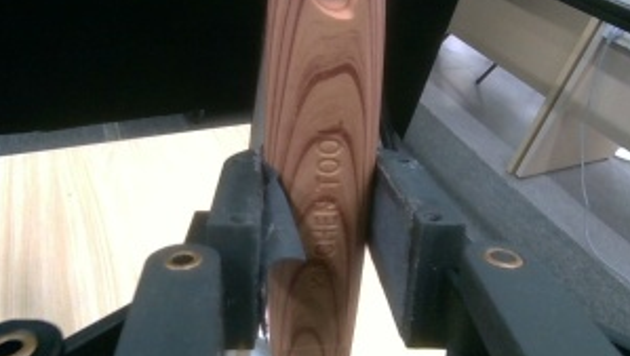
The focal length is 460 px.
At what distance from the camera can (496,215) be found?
63.76 inches

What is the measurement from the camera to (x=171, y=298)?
60mm

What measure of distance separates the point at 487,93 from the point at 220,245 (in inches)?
93.59

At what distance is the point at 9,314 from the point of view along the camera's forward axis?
40.0 cm

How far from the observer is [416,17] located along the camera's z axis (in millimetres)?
1622

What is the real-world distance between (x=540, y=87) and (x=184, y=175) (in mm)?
1465

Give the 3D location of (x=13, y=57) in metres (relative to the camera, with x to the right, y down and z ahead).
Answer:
(-0.776, -0.308, 1.094)

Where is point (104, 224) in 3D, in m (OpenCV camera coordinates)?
(-0.237, 0.052, 0.496)

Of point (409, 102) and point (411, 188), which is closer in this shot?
point (411, 188)

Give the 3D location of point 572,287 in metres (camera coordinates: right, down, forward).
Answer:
(0.758, 0.323, 1.440)

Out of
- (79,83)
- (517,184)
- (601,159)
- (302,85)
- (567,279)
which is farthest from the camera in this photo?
(601,159)

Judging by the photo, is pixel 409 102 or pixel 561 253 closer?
pixel 561 253

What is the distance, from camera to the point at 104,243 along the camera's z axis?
477mm

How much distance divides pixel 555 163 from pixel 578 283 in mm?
539

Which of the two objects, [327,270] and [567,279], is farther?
[567,279]

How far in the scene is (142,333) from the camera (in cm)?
5.3

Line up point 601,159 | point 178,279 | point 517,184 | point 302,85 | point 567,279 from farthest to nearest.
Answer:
point 601,159 > point 517,184 > point 567,279 > point 302,85 > point 178,279

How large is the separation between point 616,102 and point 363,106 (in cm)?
167.5

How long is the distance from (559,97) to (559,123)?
0.391 ft

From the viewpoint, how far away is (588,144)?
182.1cm

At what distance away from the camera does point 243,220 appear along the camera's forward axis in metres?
0.075

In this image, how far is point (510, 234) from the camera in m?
1.563

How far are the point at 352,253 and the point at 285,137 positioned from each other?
0.030 m
